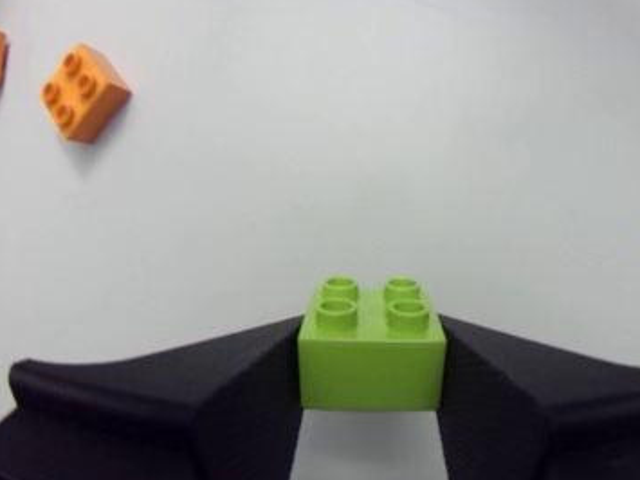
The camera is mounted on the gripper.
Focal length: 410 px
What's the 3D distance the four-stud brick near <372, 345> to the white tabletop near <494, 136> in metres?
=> 0.096m
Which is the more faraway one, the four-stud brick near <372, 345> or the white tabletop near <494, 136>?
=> The white tabletop
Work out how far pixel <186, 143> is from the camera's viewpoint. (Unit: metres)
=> 0.157m
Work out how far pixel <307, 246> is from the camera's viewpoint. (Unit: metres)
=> 0.154m
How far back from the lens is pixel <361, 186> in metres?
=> 0.149m
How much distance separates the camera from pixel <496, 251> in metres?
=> 0.144m
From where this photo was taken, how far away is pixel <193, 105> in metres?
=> 0.155m
